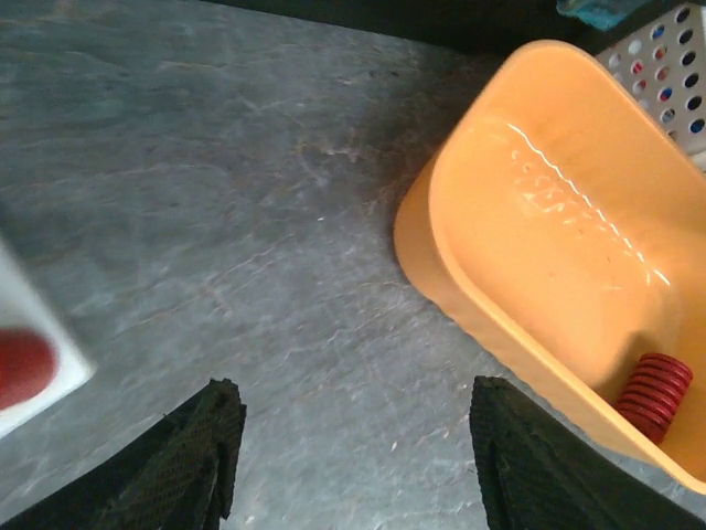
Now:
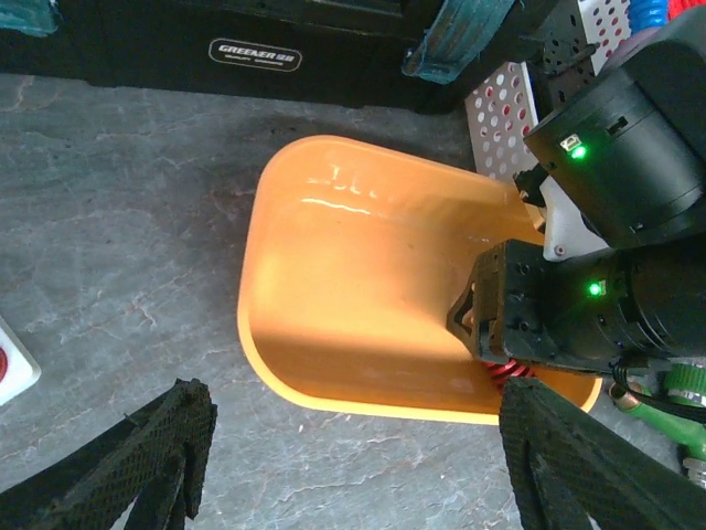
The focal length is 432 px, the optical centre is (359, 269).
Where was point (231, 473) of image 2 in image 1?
[315, 496]
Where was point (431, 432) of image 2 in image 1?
hidden
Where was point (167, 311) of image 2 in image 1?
[244, 298]
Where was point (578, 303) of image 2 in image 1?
out of view
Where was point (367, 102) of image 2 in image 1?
[486, 46]
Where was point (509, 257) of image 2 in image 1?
moved
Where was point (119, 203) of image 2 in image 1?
[188, 155]
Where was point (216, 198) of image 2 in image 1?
[304, 156]
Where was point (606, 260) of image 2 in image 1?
moved
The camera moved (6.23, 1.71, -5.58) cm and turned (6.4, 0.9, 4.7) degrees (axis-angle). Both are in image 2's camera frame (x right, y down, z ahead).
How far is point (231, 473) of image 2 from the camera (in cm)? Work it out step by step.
Same point in image 1: (315, 496)
Lens distortion: small
Without the rotation = (315, 496) rotated by (-6.4, -0.9, -4.7) degrees = (327, 565)
Shift in x = 327 - 231 = 96 px
Pixels from centre = 327 - 359 = -32 px
Depth = (focal length * move right - pixels from centre * move ahead) / shift = (432 * 6.23 - (-32) * (-5.58)) / 96 = (2691.36 - 178.56) / 96 = 2512.8 / 96 = 26.2 cm
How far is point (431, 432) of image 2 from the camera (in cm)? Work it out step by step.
Same point in image 1: hidden, so can't triangulate
Estimated depth ~ 30.6 cm
